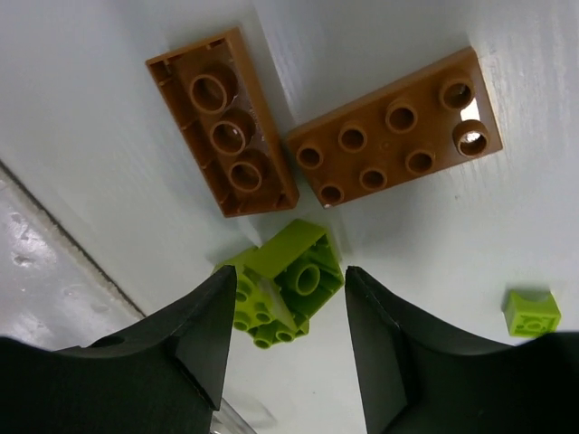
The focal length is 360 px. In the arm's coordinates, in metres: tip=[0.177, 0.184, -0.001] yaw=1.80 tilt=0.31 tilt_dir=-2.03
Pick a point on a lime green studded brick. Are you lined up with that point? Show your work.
Lime green studded brick: at (288, 271)
Where the gripper would land: (289, 273)
Gap right in the image: about 0.001 m
Gap up in the image: about 0.005 m
Image right, in the arm's axes = (cos(yaw), sin(yaw)) = (cos(1.80), sin(1.80)) = (-0.227, 0.974)
Image up, in the arm's axes = (-sin(yaw), cos(yaw)) = (-0.974, -0.227)
Move = gap right * image right + gap up * image up = 0.001 * (-0.227, 0.974) + 0.005 * (-0.974, -0.227) = (-0.005, 0.000) m
New position = tip + move = (0.177, 0.184) + (-0.005, 0.000) = (0.172, 0.184) m
Length of the move = sqrt((-0.005)^2 + 0.000^2) = 0.005 m
Lined up (within 0.02 m)? 0.005 < 0.02, so yes
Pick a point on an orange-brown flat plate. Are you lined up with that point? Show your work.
Orange-brown flat plate: at (222, 122)
Where the gripper would land: (289, 273)
Gap right in the image: about -0.025 m
Gap up in the image: about 0.061 m
Image right, in the arm's axes = (cos(yaw), sin(yaw)) = (cos(1.80), sin(1.80)) = (-0.227, 0.974)
Image up, in the arm's axes = (-sin(yaw), cos(yaw)) = (-0.974, -0.227)
Move = gap right * image right + gap up * image up = -0.025 * (-0.227, 0.974) + 0.061 * (-0.974, -0.227) = (-0.054, -0.038) m
New position = tip + move = (0.177, 0.184) + (-0.054, -0.038) = (0.123, 0.146) m
Length of the move = sqrt((-0.054)^2 + (-0.038)^2) = 0.066 m
Lined up (within 0.02 m)? 0.066 >= 0.02, so no
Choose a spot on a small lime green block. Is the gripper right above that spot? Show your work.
Small lime green block: at (531, 312)
Where the gripper would land: (289, 273)
Gap right in the image: about 0.099 m
Gap up in the image: about -0.008 m
Image right, in the arm's axes = (cos(yaw), sin(yaw)) = (cos(1.80), sin(1.80)) = (-0.227, 0.974)
Image up, in the arm's axes = (-sin(yaw), cos(yaw)) = (-0.974, -0.227)
Move = gap right * image right + gap up * image up = 0.099 * (-0.227, 0.974) + (-0.008) * (-0.974, -0.227) = (-0.015, 0.098) m
New position = tip + move = (0.177, 0.184) + (-0.015, 0.098) = (0.162, 0.282) m
Length of the move = sqrt((-0.015)^2 + 0.098^2) = 0.099 m
Lined up (within 0.02 m)? 0.099 >= 0.02, so no
